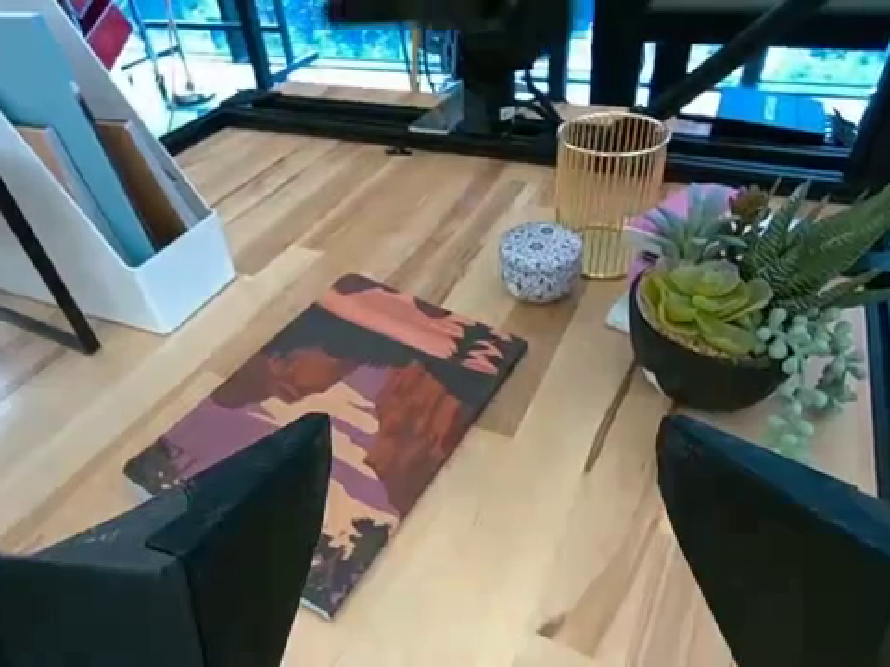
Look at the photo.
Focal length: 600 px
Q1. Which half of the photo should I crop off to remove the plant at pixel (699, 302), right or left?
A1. Right.

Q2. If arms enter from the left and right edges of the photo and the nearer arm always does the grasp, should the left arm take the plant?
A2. No.

